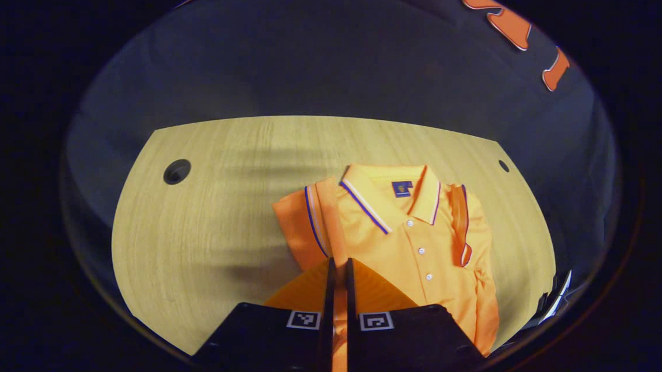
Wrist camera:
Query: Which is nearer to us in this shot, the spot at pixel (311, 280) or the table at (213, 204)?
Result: the spot at pixel (311, 280)
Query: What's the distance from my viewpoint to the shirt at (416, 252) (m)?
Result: 0.205 metres
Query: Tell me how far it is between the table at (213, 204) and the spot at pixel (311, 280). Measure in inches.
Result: 6.8 inches
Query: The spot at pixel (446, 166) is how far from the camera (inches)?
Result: 12.3 inches
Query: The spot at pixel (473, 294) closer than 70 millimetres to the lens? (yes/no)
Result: no
